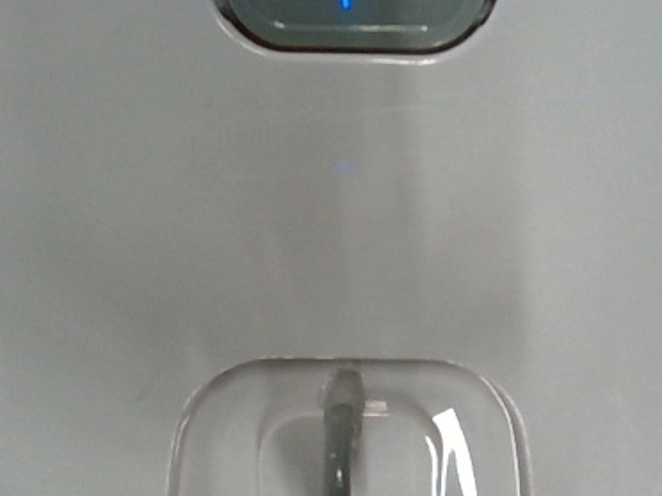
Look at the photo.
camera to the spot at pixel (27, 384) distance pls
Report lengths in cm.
19.6 cm
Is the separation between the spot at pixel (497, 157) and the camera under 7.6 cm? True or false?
false
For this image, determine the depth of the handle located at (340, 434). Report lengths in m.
0.171 m
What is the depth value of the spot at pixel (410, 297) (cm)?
19.6 cm
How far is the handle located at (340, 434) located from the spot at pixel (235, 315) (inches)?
1.9 in
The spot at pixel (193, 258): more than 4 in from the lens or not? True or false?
true
